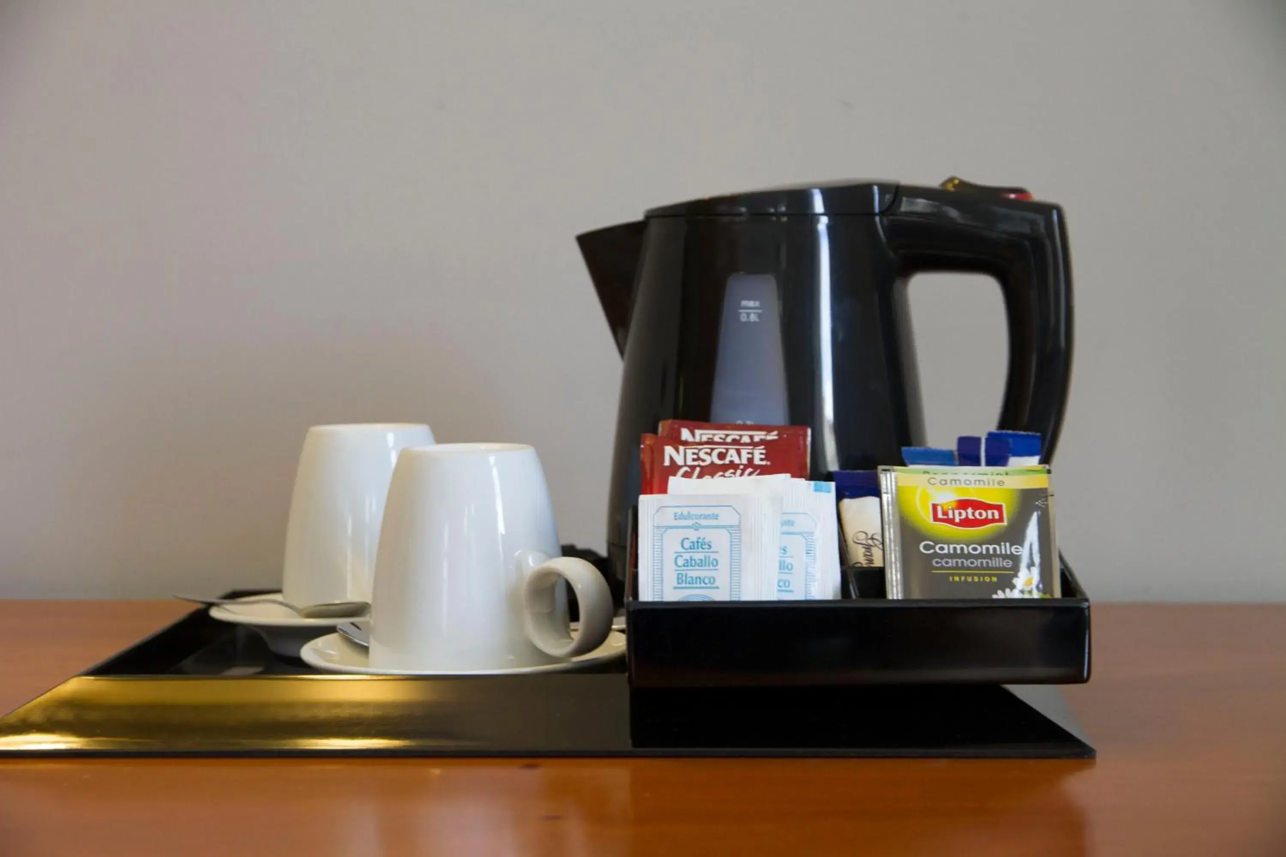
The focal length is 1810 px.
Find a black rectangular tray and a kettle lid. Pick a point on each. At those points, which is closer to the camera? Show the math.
Black rectangular tray: at (860, 639), depth ≈ 64.6 cm
Kettle lid: at (791, 199), depth ≈ 78.6 cm
Compare the depths: 64.6 < 78.6
Answer: black rectangular tray
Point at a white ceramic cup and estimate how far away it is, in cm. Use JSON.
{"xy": [476, 567], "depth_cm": 70.2}
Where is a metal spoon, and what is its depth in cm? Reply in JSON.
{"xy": [300, 610], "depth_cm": 79.3}
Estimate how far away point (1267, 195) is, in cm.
99.6
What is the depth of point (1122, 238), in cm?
100.0
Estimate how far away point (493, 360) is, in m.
1.021
